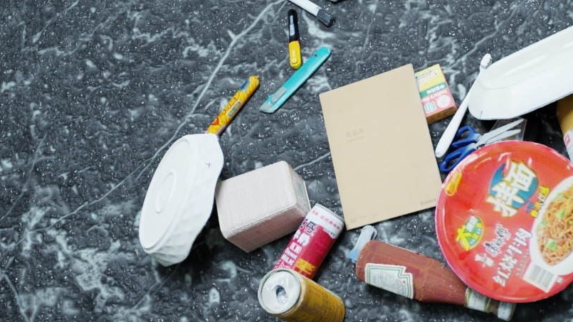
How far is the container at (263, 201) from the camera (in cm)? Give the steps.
Edge pixels: (219, 223), (307, 192)
Real size ≈ 13.5 cm
Size in pixels = sqrt((307 - 219)^2 + (223 - 192)^2) = 93 px
Focal length ≈ 650 px
Depth = focal length * real size / size in pixels = 650 * 13.5 / 93 = 94.4 cm
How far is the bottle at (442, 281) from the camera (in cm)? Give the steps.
Edge pixels: (358, 257), (514, 309)
Real size ≈ 20.9 cm
Size in pixels = sqrt((514 - 358)^2 + (309 - 257)^2) = 164 px
Depth = focal length * real size / size in pixels = 650 * 20.9 / 164 = 82.8 cm
